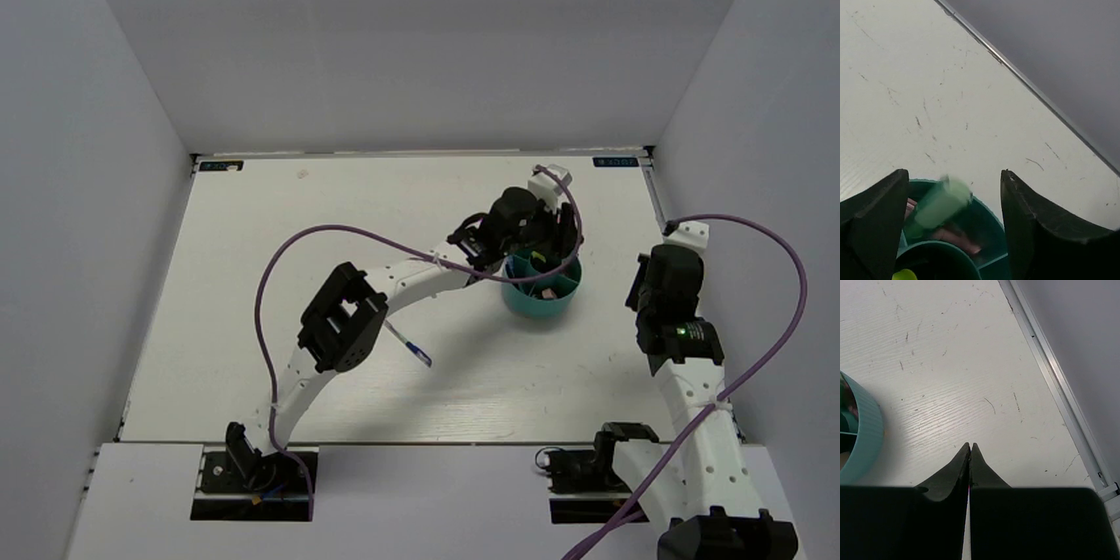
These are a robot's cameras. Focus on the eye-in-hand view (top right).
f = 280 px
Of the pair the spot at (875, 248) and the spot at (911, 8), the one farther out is the spot at (911, 8).
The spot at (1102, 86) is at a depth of 41.7 cm.
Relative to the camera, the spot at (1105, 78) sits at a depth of 40.9 cm.
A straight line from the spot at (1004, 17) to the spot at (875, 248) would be 40.9 cm long.
